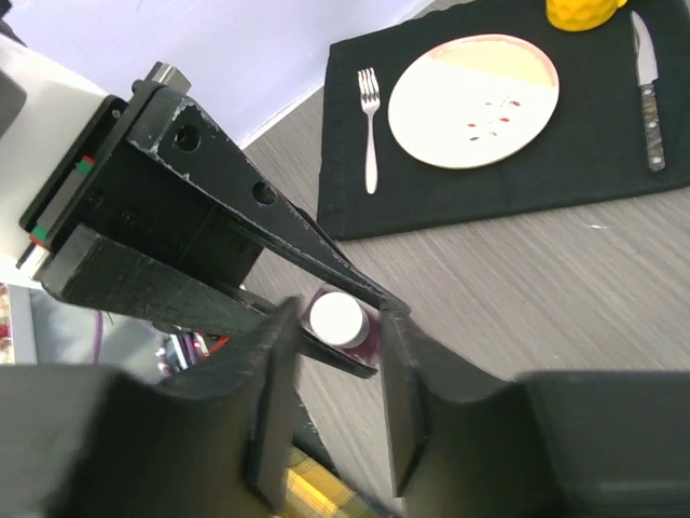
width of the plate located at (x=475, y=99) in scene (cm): 20.7
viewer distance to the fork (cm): 60.1
